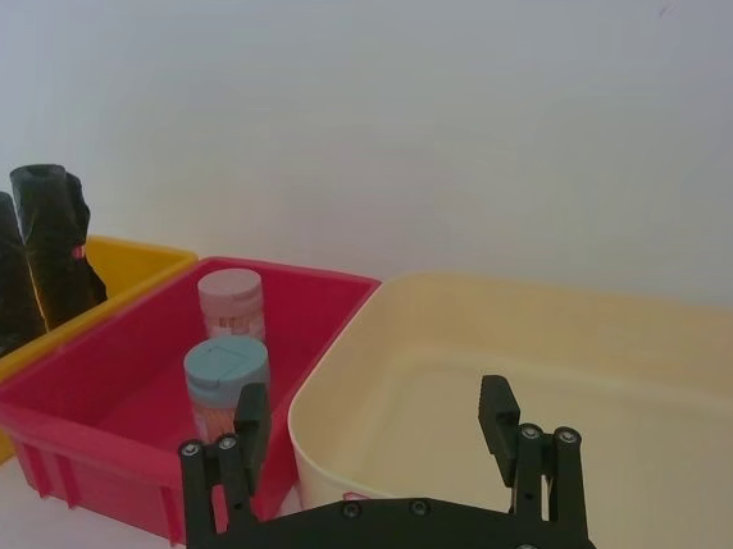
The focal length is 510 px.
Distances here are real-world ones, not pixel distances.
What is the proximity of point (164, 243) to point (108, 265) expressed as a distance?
0.106 meters

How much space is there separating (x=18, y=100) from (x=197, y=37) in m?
0.276

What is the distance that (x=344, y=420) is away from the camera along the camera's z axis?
345mm

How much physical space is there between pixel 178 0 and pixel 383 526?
1.755 ft

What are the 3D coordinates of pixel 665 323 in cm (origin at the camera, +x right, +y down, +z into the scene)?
(23.2, 3.8, 39.2)

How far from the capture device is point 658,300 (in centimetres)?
38.9

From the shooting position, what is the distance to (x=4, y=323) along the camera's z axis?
36.2 centimetres

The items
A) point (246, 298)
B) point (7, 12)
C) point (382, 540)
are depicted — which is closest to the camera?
point (382, 540)

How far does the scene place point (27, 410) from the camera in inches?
10.76

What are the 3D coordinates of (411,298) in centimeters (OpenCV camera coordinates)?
(3.9, 2.1, 43.3)

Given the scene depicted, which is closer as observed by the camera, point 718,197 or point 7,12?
point 718,197

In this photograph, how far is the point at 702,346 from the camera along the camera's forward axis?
38.7cm

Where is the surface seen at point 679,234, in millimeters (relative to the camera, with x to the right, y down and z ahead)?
(267, -34, 434)

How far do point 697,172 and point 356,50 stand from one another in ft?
1.001

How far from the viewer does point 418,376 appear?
0.421 meters

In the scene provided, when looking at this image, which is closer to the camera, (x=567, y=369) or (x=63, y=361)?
(x=63, y=361)

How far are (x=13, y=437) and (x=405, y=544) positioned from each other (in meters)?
0.260

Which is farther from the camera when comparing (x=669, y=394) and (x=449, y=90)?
(x=449, y=90)

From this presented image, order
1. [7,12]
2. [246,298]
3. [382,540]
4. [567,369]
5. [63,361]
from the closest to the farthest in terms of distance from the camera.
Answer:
1. [382,540]
2. [63,361]
3. [246,298]
4. [567,369]
5. [7,12]

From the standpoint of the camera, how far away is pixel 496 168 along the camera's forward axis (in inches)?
18.19

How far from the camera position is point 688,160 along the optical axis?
0.410 metres

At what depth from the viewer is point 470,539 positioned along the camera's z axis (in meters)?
0.104

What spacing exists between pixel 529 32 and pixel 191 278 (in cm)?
35.2
